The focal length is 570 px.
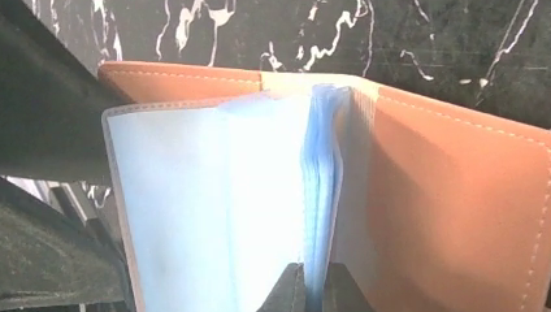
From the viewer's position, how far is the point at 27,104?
0.595ft

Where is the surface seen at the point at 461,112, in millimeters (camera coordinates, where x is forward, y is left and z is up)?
(130, -44, 10)

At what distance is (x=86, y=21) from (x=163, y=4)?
118 millimetres

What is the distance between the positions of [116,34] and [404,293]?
250 millimetres

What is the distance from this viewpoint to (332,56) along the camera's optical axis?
0.182 meters

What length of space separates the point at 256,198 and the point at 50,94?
2.91 inches

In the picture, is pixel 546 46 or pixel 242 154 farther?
pixel 242 154

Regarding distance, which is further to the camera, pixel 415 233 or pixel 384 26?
pixel 384 26

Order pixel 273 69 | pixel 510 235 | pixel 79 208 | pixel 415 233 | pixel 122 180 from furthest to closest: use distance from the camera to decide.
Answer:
pixel 79 208 → pixel 273 69 → pixel 122 180 → pixel 415 233 → pixel 510 235

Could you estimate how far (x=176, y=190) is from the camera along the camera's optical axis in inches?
6.25

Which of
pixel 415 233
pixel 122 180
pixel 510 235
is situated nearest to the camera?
pixel 510 235

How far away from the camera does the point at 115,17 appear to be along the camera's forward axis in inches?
13.15

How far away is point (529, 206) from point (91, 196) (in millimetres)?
381

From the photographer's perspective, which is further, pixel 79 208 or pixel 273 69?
pixel 79 208

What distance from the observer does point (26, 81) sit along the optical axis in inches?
6.99

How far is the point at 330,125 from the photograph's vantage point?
0.135 m

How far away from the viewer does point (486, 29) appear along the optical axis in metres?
0.133

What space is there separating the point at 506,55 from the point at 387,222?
0.168 ft

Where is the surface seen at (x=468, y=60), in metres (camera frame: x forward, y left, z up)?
(0.138, -0.048, 0.024)

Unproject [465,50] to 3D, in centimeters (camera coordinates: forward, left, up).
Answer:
(13.9, -4.7, 2.6)

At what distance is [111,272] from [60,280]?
13 millimetres

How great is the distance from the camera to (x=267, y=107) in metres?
0.154

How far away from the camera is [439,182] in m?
0.134
